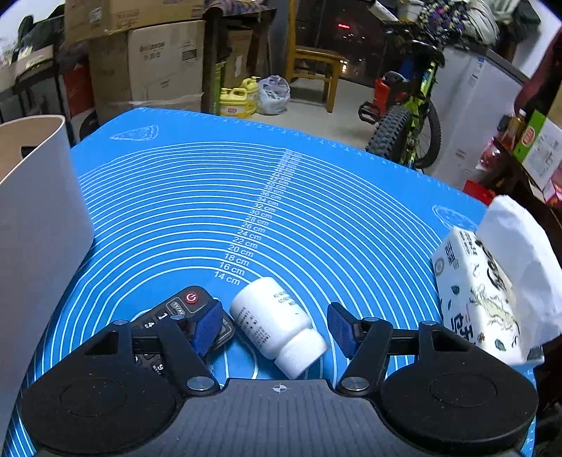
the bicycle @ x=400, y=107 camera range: 500 mm
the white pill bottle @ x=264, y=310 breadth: 36 mm
